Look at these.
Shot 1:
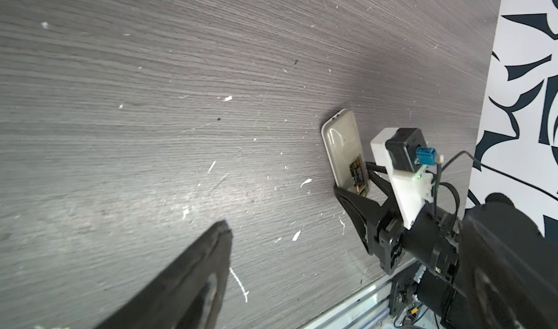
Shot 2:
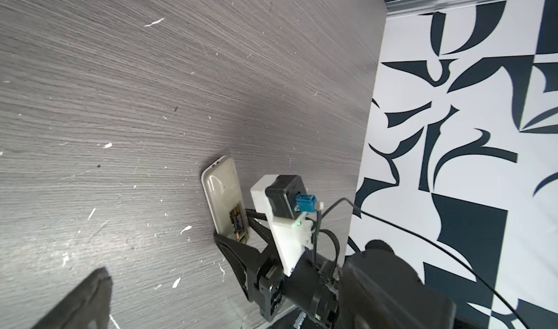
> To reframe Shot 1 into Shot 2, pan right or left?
right
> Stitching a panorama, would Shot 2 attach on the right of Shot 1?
yes
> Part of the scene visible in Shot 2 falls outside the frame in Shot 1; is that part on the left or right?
right
